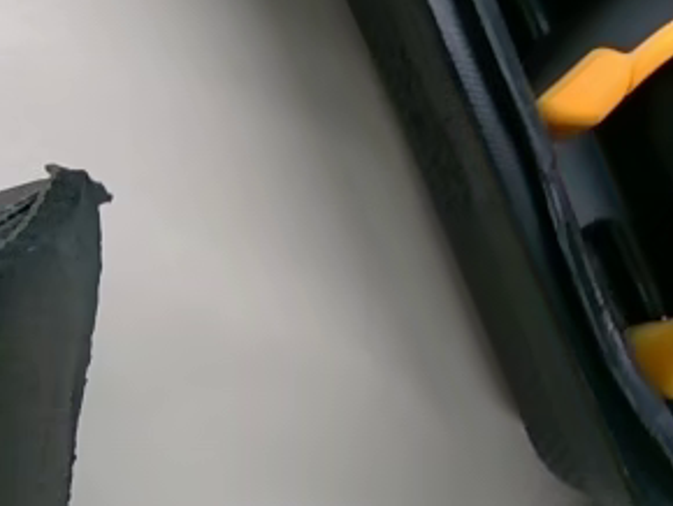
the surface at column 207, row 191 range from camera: 11.4 centimetres
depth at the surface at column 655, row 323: 11.2 centimetres
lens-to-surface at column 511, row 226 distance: 9.8 centimetres
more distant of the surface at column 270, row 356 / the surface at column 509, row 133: the surface at column 270, row 356
